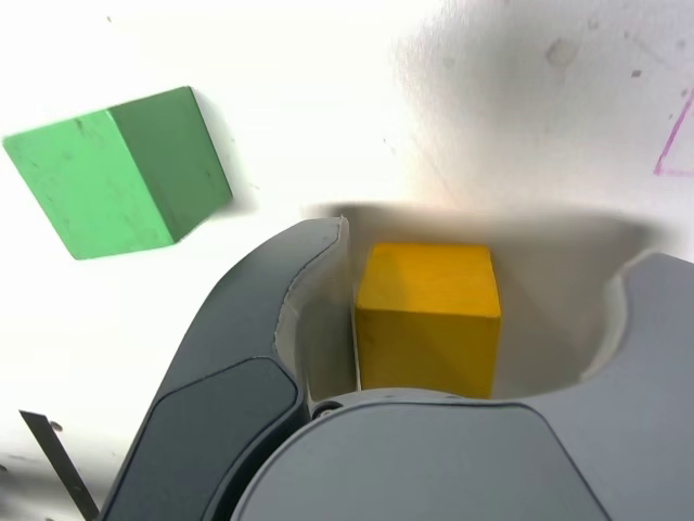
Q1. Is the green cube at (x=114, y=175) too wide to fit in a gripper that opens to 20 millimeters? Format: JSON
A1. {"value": true}

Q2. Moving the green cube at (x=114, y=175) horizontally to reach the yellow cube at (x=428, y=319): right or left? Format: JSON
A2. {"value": "right"}

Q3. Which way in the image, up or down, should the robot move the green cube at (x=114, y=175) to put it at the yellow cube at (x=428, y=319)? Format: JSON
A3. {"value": "down"}

